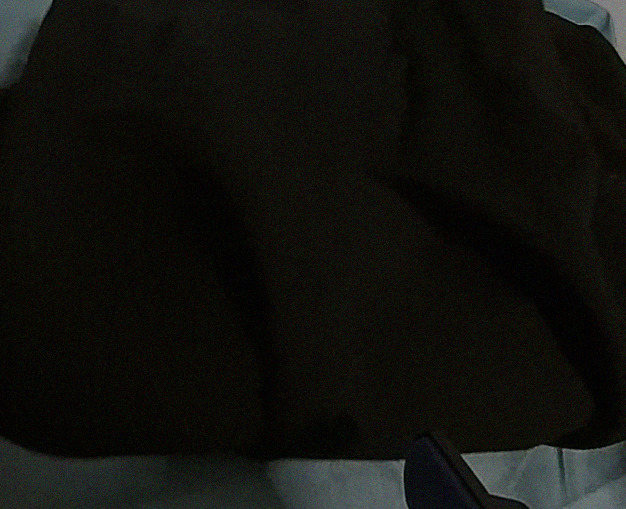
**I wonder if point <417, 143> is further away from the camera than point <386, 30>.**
No.

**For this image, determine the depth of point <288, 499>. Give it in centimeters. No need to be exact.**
15 centimetres.

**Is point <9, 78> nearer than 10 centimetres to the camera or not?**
No.

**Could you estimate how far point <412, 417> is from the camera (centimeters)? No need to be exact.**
15 centimetres.

